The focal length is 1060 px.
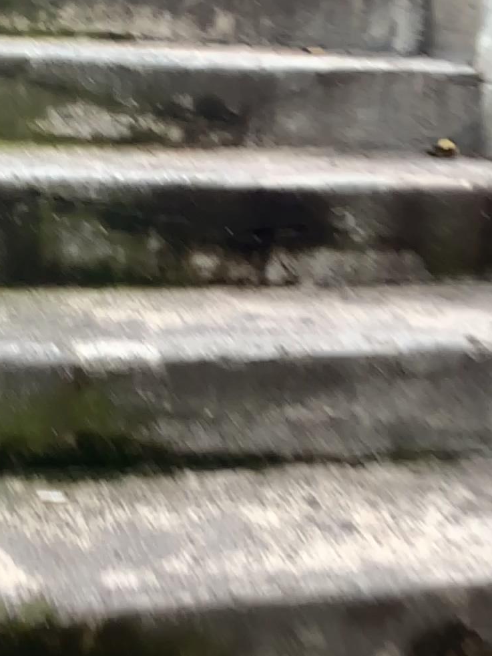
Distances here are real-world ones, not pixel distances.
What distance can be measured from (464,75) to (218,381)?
37.0 inches

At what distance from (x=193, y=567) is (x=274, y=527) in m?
0.15

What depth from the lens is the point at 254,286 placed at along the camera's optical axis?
1618mm

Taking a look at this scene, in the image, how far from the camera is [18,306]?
4.67 ft

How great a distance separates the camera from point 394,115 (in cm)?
200

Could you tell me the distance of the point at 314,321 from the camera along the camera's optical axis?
4.87 ft

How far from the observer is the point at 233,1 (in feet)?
7.09

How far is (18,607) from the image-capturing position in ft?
3.48

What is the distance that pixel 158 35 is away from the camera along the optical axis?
2.06 m

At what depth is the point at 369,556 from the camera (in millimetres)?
1234

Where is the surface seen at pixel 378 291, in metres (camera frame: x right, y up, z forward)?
(0.20, 0.06, 1.65)

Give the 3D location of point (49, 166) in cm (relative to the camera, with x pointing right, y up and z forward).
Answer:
(-31, 25, 163)

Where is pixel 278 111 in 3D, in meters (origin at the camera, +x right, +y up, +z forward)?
(0.06, 0.39, 1.92)

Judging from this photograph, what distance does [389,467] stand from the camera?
1.45m
